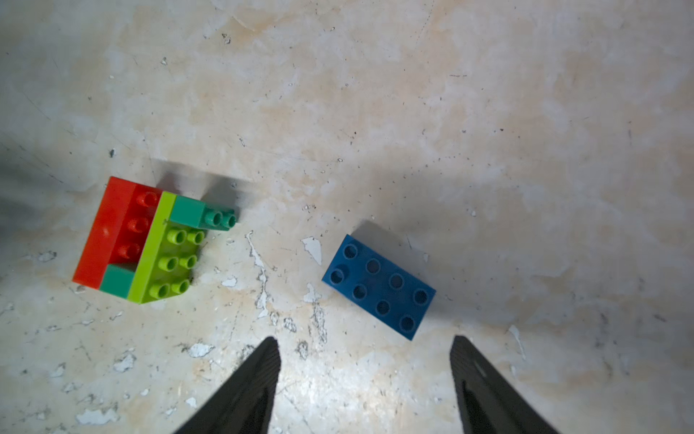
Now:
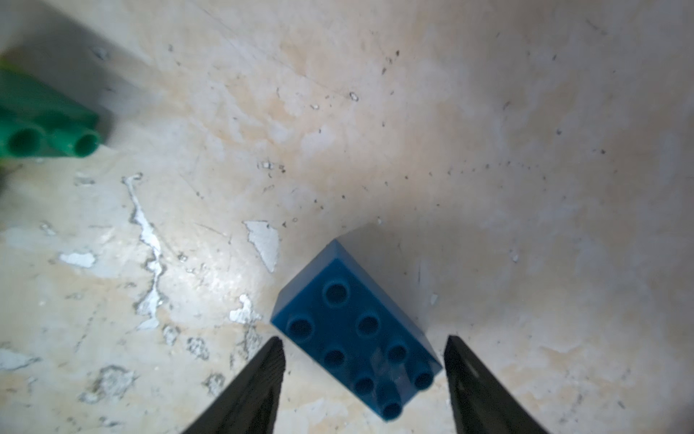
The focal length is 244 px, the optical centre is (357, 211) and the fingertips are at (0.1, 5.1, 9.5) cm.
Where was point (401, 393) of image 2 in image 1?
[409, 309]
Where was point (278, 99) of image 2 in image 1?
[305, 175]
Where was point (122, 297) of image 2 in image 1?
[249, 300]
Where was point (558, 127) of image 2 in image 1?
[462, 129]
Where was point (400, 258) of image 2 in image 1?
[393, 236]
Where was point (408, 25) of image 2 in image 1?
[356, 119]
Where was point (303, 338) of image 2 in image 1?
[339, 282]
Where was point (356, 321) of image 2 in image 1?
[365, 265]
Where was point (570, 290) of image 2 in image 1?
[532, 223]
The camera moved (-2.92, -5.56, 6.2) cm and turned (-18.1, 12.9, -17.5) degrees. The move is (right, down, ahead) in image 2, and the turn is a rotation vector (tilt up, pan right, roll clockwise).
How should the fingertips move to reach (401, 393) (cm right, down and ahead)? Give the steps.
Same point in image 1: (409, 309)
Lens distortion: small
With the camera's turn undone = (409, 309) rotated by (18.1, -12.9, 17.5) degrees = (334, 229)
Disparity in y = 229 - 393 = -164 px
Pixels from centre = 229 - 211 = 18 px
Depth = (focal length · move down - pixels from centre · move ahead) / disparity = (244 · (-5.56) - 18 · 6.2) / (-164) = (-1356.64 - 111.6) / (-164) = -1468.24 / (-164) = 9.0 cm
Right of the camera ≈ 1.6 cm
Down from the camera ≈ 6.3 cm
Offset = (right, down, depth) - fingertips = (1.6, 6.3, 9.0) - (0.1, 5.1, 9.5) = (1.5, 1.2, -0.5) cm
Would closing now pinch that exact spot? yes
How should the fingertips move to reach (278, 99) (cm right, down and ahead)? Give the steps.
Same point in image 1: (305, 175)
Lens distortion: small, but non-square pixels can throw off triangulation
Estimated depth ≈ 8.8 cm
Right of the camera ≈ -2.9 cm
Down from the camera ≈ -3.8 cm
Offset = (right, down, depth) - fingertips = (-2.9, -3.8, 8.8) - (0.1, 5.1, 9.5) = (-3.0, -8.9, -0.7) cm
Would closing now pinch that exact spot? no
